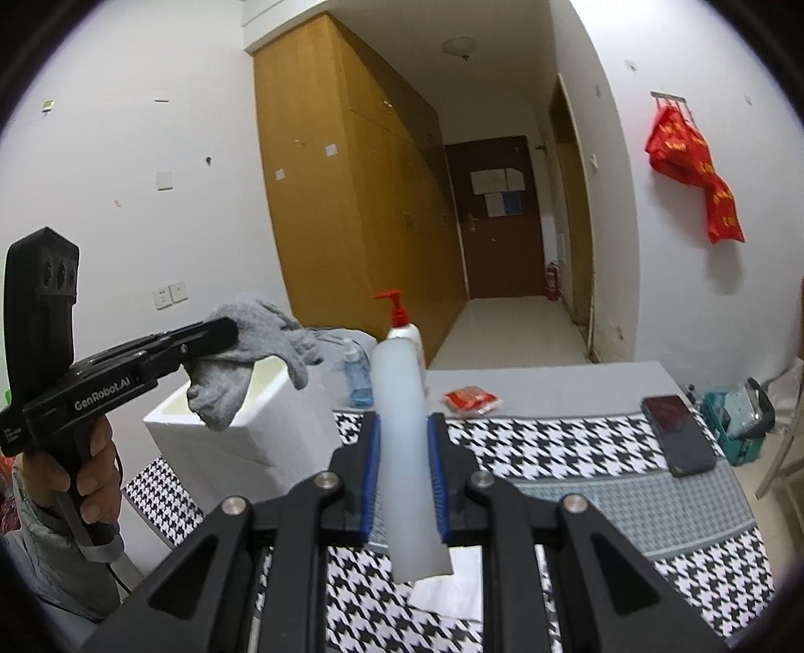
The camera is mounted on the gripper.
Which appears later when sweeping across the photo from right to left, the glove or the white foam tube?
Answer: The glove.
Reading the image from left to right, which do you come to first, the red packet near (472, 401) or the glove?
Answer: The glove.
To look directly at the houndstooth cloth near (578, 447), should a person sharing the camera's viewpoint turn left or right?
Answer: Right.
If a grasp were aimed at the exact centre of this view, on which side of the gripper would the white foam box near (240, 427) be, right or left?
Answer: Left.
